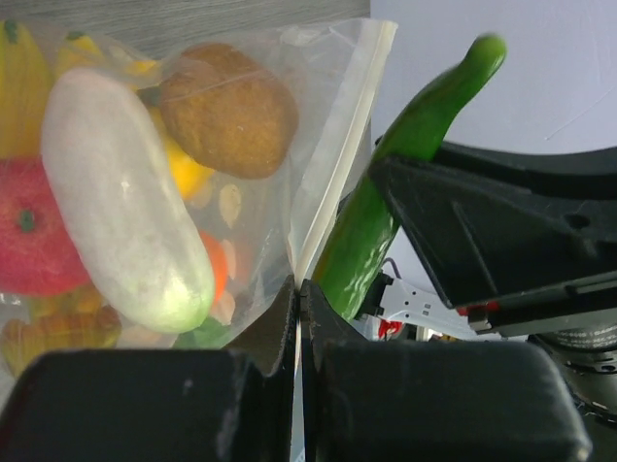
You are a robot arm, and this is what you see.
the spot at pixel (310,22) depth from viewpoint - 515 mm
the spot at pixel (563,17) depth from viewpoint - 556 mm
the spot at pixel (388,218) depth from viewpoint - 177 mm
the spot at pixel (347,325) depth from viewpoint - 94 mm
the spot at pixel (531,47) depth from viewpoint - 593 mm
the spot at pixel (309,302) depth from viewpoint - 112 mm
